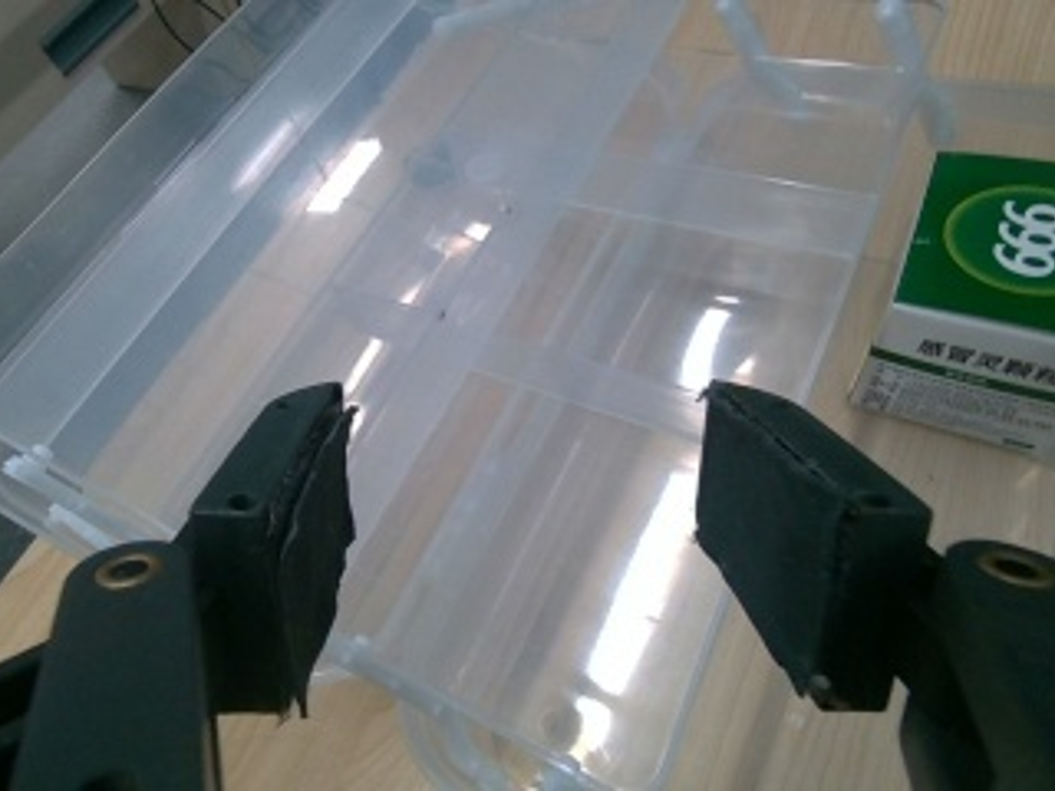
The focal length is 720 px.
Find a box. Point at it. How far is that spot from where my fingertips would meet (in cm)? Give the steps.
Where the fingertips would meet: at (518, 435), depth: about 11.2 cm
Box: at (1017, 314), depth: about 24.9 cm
Forward = object depth - fingertip depth = 24.9 - 11.2 = 13.7 cm
Right of the fingertips: about 18.9 cm
Down from the fingertips: about -3.4 cm
Straight-line distance = sqrt(forward^2 + right^2 + down^2) = sqrt(13.7^2 + 18.9^2 + (-3.4)^2) = 23.6 cm
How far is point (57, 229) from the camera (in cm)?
22.5
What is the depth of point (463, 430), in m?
0.376
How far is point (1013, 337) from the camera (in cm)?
25.1
